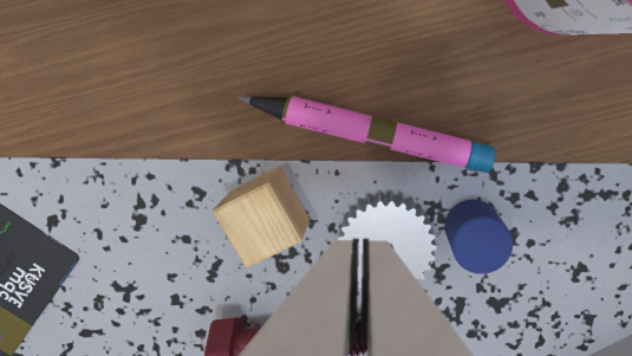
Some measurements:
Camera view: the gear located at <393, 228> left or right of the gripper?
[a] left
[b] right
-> [b]
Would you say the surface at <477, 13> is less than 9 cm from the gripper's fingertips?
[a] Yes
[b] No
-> [b]
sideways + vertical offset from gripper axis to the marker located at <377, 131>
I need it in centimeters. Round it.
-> right by 1 cm and up by 1 cm
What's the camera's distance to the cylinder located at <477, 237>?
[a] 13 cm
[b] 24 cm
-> [b]
